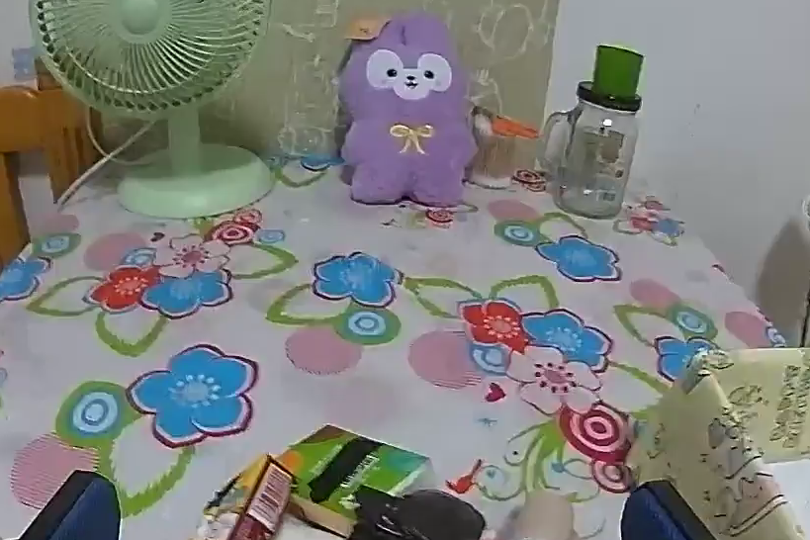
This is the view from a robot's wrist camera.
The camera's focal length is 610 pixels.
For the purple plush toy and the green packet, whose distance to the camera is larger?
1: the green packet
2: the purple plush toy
2
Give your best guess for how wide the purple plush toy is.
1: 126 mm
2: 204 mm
1
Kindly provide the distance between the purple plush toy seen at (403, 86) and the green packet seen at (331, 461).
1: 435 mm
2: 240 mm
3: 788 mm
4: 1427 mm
1
